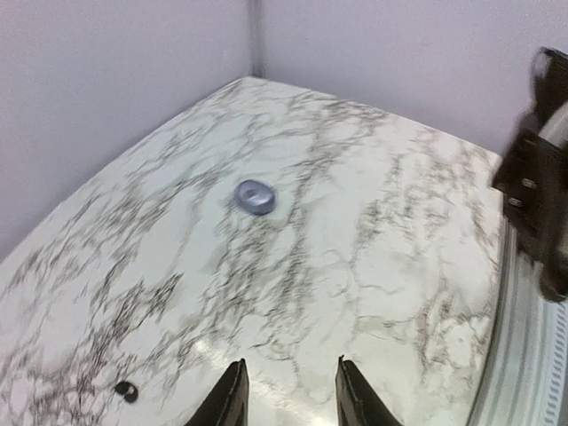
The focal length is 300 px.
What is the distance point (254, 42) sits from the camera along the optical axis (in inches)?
29.30

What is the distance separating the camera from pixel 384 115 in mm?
631

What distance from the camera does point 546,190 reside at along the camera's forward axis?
0.15 meters

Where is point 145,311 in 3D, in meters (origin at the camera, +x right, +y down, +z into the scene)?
(-0.177, 0.114, 0.330)

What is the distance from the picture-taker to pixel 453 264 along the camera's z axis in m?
0.37

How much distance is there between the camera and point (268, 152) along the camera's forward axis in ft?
1.75

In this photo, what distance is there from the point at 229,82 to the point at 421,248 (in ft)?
2.14

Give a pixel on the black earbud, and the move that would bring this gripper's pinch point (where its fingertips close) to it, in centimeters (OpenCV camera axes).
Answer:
(127,390), offset (-17.9, 13.4, 16.6)

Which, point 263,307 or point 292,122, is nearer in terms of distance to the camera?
point 263,307

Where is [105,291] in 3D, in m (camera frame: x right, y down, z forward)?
(-0.248, 0.098, 0.344)

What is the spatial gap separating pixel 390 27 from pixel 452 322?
1.985ft

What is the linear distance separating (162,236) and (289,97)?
458 millimetres

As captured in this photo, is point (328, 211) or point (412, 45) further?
point (412, 45)

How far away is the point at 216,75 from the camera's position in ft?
2.29

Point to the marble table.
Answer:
(382, 266)

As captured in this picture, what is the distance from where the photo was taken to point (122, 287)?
34.9 cm

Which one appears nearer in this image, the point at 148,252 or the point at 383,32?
the point at 148,252

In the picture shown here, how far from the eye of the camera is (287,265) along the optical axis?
37.6cm

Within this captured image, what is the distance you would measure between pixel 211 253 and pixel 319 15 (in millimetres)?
618
